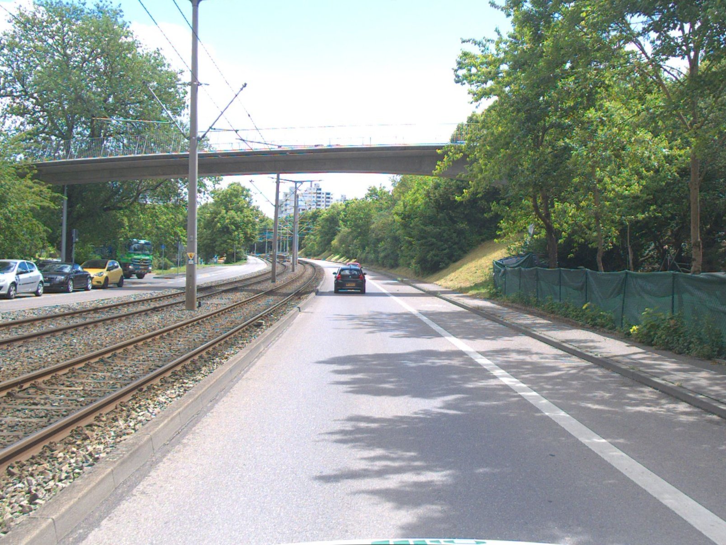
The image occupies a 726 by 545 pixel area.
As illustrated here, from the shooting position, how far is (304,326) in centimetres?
1972

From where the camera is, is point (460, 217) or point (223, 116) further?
point (460, 217)

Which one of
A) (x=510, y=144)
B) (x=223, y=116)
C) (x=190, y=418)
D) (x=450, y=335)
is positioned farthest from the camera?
(x=223, y=116)

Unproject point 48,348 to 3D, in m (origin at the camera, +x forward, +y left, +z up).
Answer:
(13.84, 5.83, -1.35)

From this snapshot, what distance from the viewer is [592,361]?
1262cm

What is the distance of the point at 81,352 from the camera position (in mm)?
13761

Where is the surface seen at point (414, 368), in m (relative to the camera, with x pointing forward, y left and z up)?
(11.80, -0.84, -1.47)

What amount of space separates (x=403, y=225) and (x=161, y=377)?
5911 cm

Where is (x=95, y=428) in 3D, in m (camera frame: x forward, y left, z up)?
(7.50, 2.69, -1.49)

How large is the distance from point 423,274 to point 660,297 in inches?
1910

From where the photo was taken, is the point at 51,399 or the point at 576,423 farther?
the point at 51,399

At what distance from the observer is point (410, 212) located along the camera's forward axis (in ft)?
225

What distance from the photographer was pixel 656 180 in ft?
88.5

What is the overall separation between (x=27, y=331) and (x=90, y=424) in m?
11.2

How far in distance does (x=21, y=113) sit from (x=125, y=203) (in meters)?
8.22

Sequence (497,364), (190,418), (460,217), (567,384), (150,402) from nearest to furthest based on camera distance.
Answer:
(190,418)
(150,402)
(567,384)
(497,364)
(460,217)

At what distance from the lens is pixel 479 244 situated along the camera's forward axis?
192ft

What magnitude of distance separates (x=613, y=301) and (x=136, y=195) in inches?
1707

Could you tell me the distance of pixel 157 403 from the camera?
8424 mm

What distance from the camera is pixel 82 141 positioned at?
1882 inches

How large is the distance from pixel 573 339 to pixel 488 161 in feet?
34.8

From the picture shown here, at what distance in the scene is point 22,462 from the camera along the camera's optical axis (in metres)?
6.17
